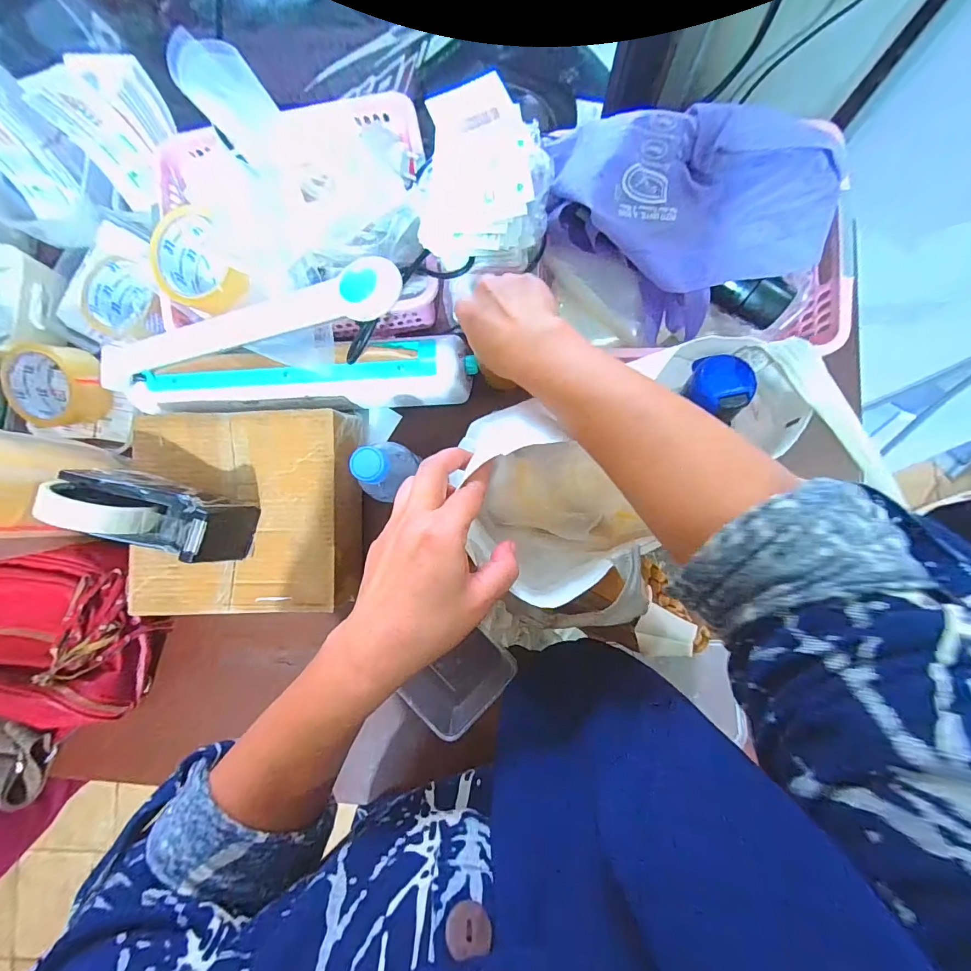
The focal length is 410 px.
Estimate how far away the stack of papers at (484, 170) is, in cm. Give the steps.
Opposite edges: (489, 72), (484, 267)
True span ≈ 18.6 cm
Apparent span = √((489 - 484)² + (267 - 72)²) = 195 px
Depth = focal length · true span / apparent span = 410 · 18.6 / 195 = 39.1 cm
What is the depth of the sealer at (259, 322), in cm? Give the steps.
Opposite edges: (100, 359), (463, 351)
True span ≈ 38.6 cm
Apparent span = √((463 - 100)² + (359 - 351)²) = 363 px
Depth = focal length · true span / apparent span = 410 · 38.6 / 363 = 43.6 cm
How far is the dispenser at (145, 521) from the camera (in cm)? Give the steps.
Opposite edges: (38, 487), (252, 545)
True span ≈ 21.7 cm
Apparent span = √((252 - 38)² + (545 - 487)²) = 222 px
Depth = focal length · true span / apparent span = 410 · 21.7 / 222 = 40.1 cm
